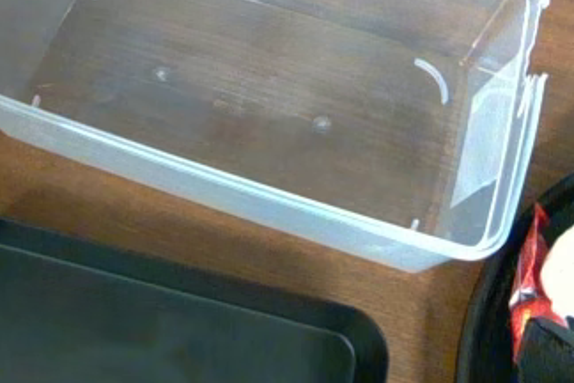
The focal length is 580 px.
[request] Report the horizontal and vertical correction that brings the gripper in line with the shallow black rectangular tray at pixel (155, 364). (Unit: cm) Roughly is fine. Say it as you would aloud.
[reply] left by five centimetres; down by eighteen centimetres
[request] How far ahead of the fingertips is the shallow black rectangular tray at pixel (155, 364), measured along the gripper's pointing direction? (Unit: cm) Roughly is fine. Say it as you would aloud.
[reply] seventeen centimetres
